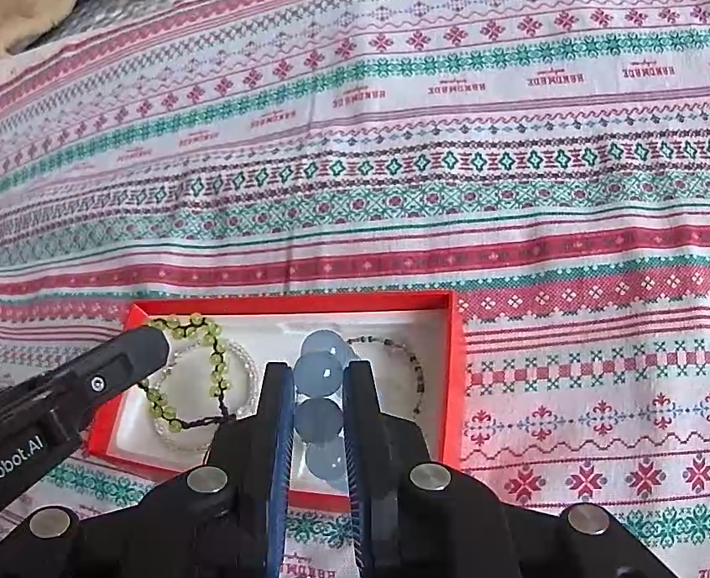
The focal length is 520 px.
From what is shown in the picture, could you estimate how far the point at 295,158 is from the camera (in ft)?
1.137

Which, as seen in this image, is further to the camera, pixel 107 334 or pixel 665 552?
pixel 107 334

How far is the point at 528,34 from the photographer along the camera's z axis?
0.334m

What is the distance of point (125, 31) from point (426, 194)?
40.1 centimetres

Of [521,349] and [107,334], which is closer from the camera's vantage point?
[521,349]

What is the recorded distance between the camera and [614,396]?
0.738 feet

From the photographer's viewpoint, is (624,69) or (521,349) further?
(624,69)

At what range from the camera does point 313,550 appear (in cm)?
22.9

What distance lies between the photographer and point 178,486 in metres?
0.078

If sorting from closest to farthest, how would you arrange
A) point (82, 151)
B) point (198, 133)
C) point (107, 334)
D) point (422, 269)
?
1. point (422, 269)
2. point (107, 334)
3. point (198, 133)
4. point (82, 151)

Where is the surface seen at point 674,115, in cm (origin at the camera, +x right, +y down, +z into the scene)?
(21.8, -11.1, 28.5)

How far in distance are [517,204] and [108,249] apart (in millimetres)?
292

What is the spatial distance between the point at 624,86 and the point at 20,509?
1.679 feet

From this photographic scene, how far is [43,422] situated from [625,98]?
370 mm

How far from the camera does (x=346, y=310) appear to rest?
24.9 centimetres

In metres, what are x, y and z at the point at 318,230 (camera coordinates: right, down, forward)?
(-0.022, -0.036, 0.315)

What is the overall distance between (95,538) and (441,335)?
0.182 meters

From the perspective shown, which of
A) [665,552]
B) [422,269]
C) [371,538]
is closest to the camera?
[371,538]

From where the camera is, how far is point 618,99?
0.304 meters

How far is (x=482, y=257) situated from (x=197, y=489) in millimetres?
232

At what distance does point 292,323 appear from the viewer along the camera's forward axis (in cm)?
25.8

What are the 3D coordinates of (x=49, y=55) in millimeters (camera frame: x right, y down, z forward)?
(-382, -288, 516)

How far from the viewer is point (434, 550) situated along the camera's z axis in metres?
0.071
